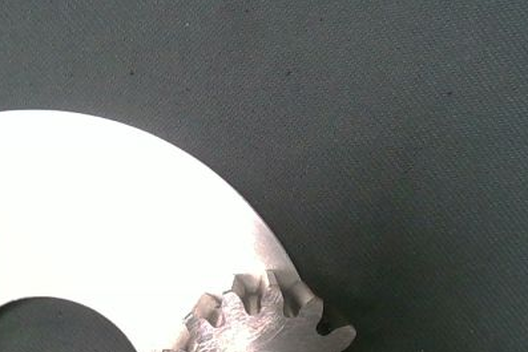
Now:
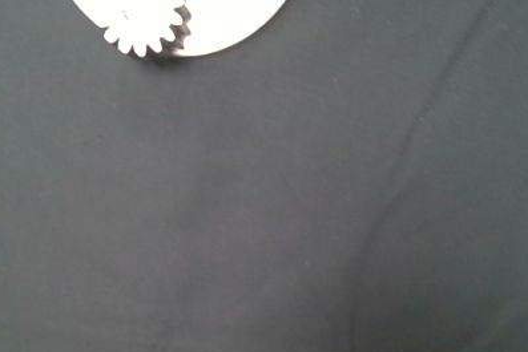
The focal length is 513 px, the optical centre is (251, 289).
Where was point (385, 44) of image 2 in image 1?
out of view
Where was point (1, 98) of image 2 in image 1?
out of view
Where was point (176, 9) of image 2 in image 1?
out of view
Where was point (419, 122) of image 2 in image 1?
out of view
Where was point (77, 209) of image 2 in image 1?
out of view
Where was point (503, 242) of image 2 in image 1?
out of view
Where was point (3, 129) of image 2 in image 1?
out of view
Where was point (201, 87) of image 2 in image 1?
out of view
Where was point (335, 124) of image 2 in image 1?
out of view
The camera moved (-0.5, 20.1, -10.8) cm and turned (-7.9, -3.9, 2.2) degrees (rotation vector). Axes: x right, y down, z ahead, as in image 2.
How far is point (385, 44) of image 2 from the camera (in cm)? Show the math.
Same point in image 1: out of view, so can't triangulate
Estimated depth ≈ 26.5 cm
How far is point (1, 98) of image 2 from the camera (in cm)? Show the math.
Same point in image 1: out of view, so can't triangulate
Estimated depth ≈ 28.1 cm
